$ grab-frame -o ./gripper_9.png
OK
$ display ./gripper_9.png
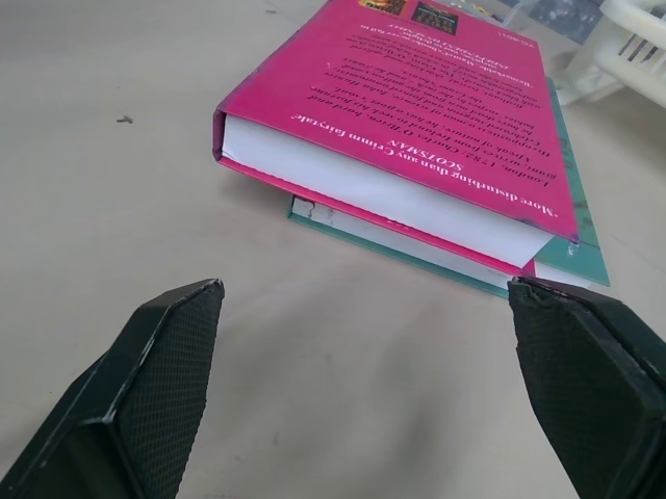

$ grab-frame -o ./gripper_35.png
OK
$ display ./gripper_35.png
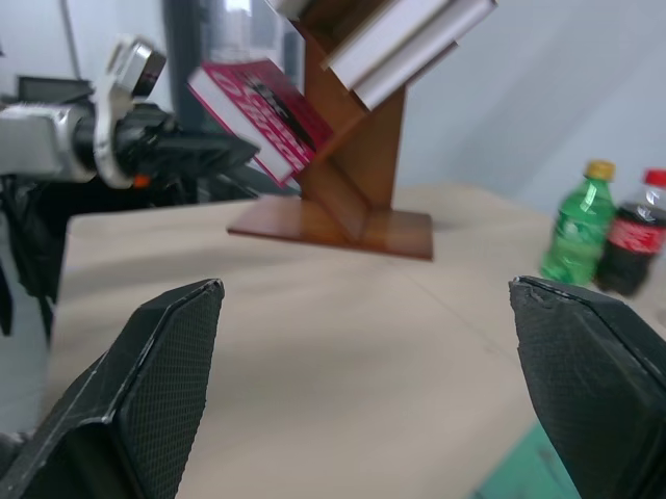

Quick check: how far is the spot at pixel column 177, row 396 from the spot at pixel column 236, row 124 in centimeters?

44.9 cm

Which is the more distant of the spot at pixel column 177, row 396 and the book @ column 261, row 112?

The book @ column 261, row 112

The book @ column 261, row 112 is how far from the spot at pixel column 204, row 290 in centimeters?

45.2 cm

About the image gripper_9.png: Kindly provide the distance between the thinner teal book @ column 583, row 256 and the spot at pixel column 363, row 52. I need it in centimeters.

15.9 cm

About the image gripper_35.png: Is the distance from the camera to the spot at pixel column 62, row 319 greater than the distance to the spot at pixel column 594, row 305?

Yep

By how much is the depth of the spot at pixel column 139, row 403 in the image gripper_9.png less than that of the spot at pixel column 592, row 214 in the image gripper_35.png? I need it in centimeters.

41.1 cm

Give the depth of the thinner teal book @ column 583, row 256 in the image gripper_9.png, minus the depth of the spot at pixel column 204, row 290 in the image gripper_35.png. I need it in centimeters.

11.1 cm

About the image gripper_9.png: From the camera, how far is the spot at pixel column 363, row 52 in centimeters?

22.8 cm

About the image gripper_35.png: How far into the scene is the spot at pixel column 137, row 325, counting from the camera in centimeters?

7.3 cm

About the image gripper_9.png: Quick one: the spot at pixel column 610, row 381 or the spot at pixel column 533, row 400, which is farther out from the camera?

The spot at pixel column 533, row 400

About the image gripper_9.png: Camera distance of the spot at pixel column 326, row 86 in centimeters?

19.7 cm

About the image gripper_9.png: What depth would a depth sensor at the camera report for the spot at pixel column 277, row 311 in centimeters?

17.1 cm

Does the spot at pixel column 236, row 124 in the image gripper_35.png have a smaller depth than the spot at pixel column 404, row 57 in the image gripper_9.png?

Nope

